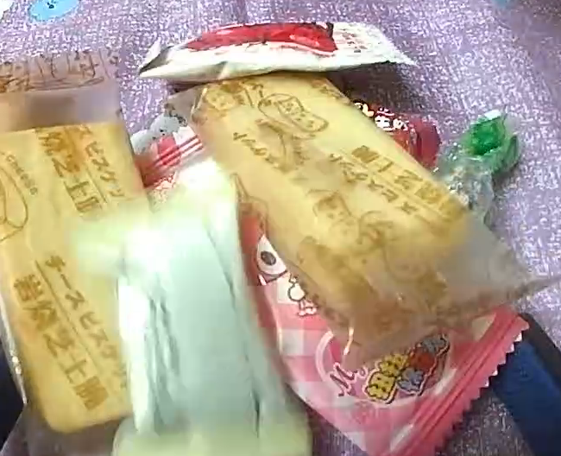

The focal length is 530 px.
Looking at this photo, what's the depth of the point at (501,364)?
Somewhere near 0.105 m.

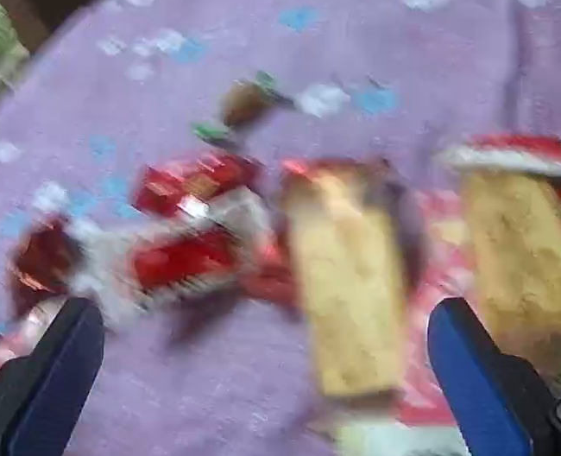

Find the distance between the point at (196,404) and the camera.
0.205 m.

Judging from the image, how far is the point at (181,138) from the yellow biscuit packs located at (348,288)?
That's roughly 0.169 m.

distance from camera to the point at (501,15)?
Estimated at 0.266 m.

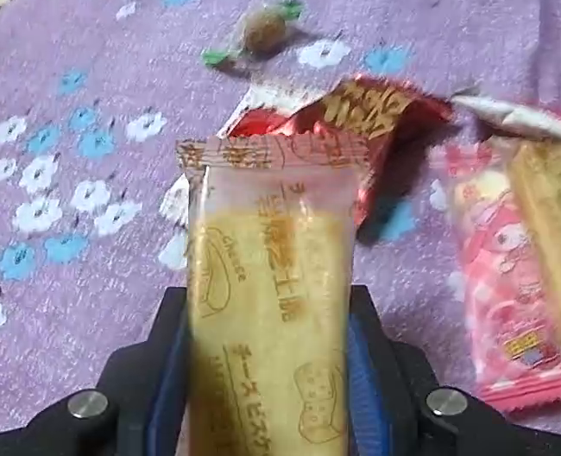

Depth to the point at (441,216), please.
About 0.181 m from the camera.

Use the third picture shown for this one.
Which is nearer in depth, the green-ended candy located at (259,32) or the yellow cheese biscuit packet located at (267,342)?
Should be the yellow cheese biscuit packet.

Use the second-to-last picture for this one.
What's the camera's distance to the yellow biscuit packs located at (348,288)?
0.188 m, roughly.

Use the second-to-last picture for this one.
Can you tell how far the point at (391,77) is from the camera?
Close to 0.276 m.

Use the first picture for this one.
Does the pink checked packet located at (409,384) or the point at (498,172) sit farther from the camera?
The point at (498,172) is further away.

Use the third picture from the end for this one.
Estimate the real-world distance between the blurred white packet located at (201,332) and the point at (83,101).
It comes to 0.059 m.

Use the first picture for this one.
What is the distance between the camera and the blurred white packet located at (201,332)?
Somewhere near 0.094 m.

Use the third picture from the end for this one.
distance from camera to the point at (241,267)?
It's about 0.099 m away.

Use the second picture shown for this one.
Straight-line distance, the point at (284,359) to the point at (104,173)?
Best guess: 0.183 m.

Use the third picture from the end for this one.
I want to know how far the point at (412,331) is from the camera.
The camera is 0.092 m from the point at (412,331).

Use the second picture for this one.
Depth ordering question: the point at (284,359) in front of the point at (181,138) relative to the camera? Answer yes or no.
yes

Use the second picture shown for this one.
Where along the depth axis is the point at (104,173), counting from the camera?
Maybe 0.321 m.

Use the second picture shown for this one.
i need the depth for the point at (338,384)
The depth is 0.179 m.

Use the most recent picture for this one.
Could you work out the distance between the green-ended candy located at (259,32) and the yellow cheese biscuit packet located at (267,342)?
About 0.186 m apart.

